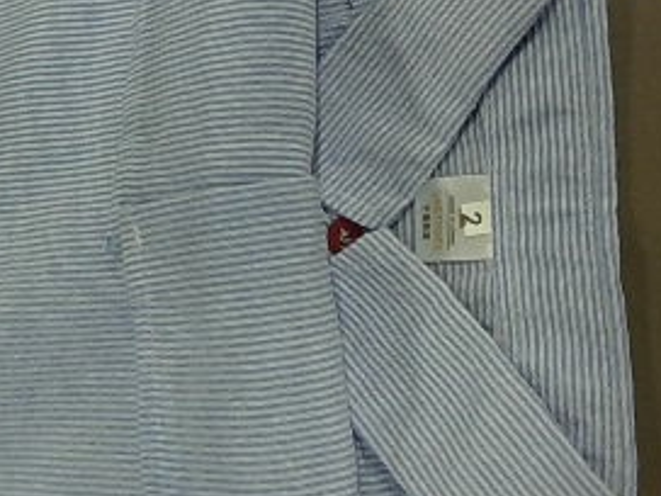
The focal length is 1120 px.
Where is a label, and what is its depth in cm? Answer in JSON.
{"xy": [450, 205], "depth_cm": 34.2}
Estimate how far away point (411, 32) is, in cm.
35.1
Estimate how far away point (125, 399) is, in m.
0.361
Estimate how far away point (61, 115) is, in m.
0.390
